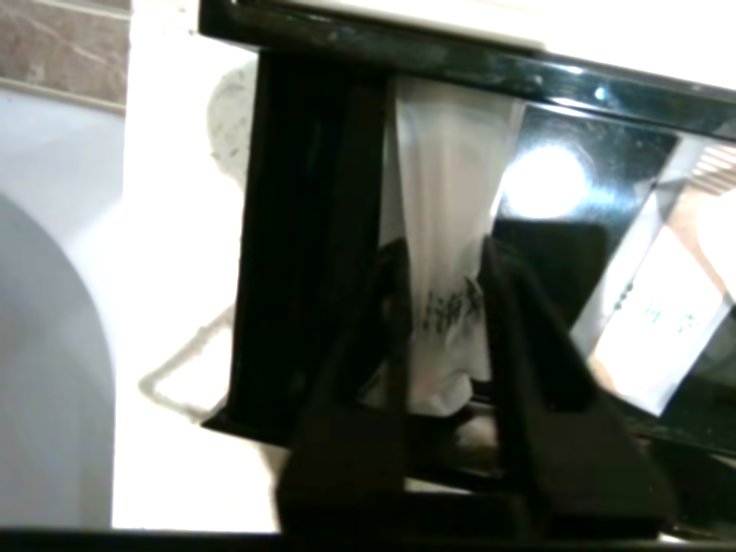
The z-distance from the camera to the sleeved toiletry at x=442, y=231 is 12.2 cm.
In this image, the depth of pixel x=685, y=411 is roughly 15.7 cm.
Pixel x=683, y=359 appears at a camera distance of 14.7 cm.
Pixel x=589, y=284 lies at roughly 15.0 cm from the camera.
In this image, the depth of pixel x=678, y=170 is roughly 13.5 cm.
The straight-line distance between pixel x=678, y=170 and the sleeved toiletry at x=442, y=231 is 7.3 cm.
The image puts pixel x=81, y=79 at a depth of 43.4 cm.
